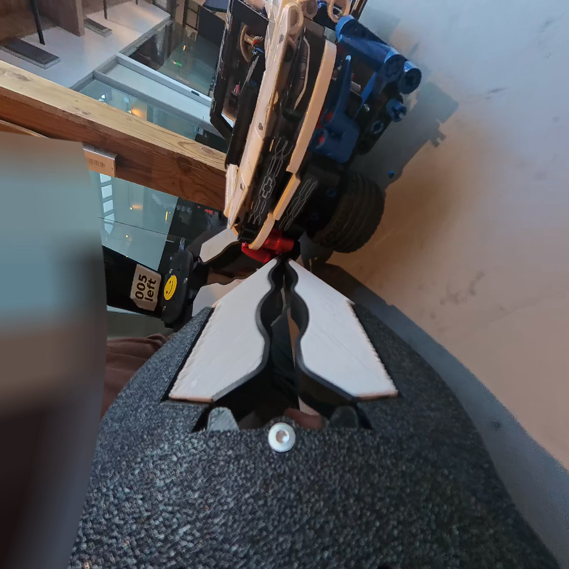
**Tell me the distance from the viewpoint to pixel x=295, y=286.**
0.108 m

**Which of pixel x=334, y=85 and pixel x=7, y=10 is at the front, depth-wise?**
pixel x=334, y=85

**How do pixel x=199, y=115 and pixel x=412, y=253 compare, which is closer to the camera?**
pixel x=412, y=253

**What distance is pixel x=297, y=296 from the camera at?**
0.103 m

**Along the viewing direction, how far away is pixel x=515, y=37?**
0.083 m

